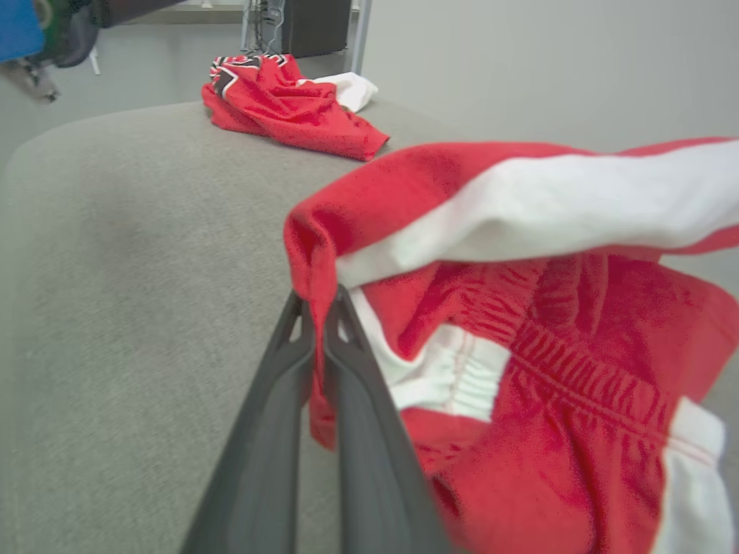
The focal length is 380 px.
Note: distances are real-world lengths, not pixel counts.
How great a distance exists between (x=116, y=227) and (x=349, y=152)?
0.201 m

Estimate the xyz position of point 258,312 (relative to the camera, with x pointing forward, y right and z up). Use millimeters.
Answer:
(197, -59, -19)

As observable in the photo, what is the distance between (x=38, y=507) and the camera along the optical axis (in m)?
0.118

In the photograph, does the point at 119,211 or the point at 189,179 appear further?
the point at 189,179

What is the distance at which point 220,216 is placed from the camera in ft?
0.817

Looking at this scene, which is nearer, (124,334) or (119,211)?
(124,334)

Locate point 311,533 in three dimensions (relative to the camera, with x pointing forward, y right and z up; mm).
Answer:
(133, -21, -93)

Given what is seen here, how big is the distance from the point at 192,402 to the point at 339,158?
0.828 ft

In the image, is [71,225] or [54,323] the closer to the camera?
[54,323]

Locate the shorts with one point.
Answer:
[564,370]

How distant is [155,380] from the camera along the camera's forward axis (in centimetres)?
16.2

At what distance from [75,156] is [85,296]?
0.554 ft

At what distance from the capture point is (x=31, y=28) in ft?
0.367

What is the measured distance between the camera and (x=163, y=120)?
349 mm

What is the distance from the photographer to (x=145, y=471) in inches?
5.36

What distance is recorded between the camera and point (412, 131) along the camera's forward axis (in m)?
0.439

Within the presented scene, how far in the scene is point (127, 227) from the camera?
22.9 cm

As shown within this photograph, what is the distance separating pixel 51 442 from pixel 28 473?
1.3 centimetres
